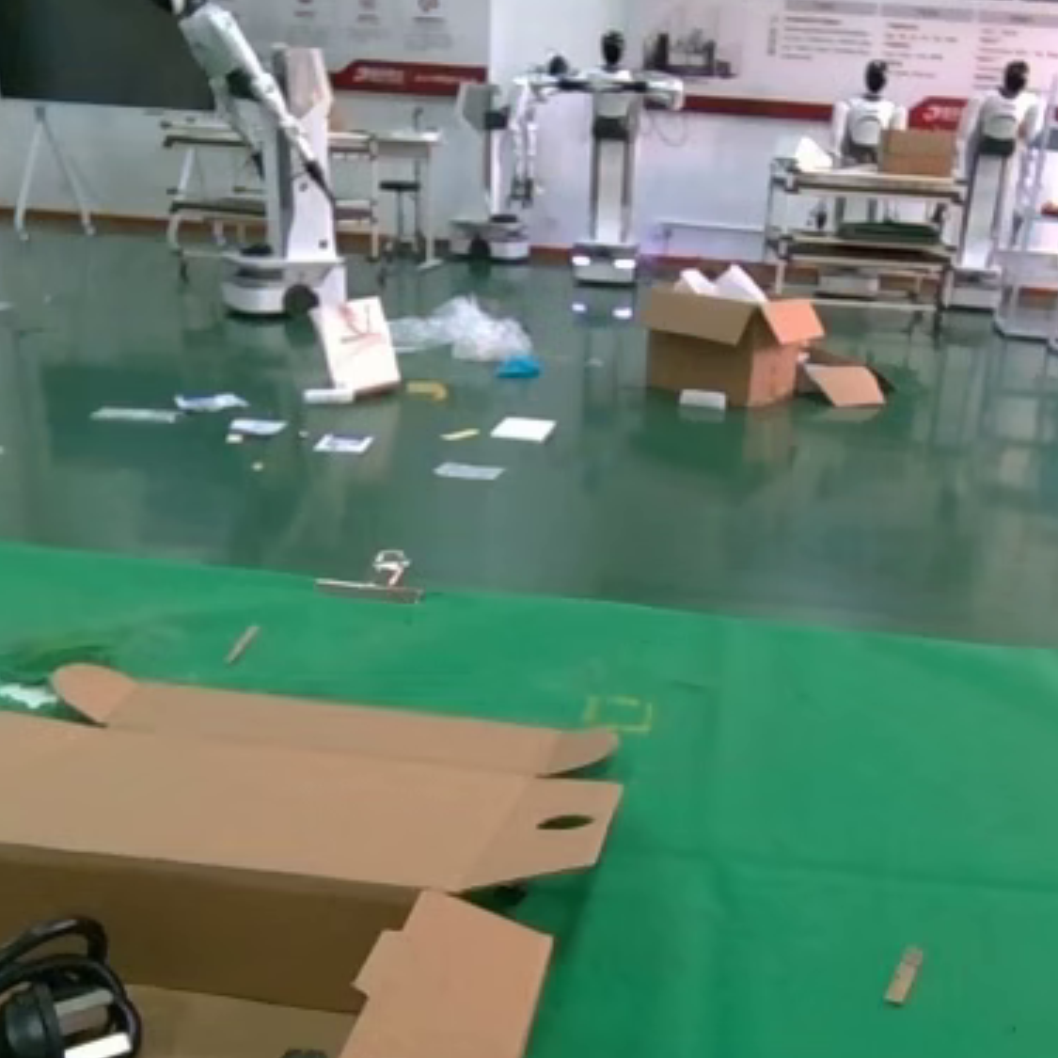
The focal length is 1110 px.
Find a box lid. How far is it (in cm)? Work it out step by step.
Position in the image: (117, 701)
Opposite edges: (53, 690), (602, 761)
Apparent size = sqrt((602 - 53)^2 + (761 - 690)^2) = 554 px
True size ≈ 29.9 cm
Depth = focal length * true size / apparent size = 1110 * 29.9 / 554 = 59.9 cm
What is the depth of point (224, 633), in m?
0.692
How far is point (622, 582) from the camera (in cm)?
271.1
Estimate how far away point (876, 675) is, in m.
0.692
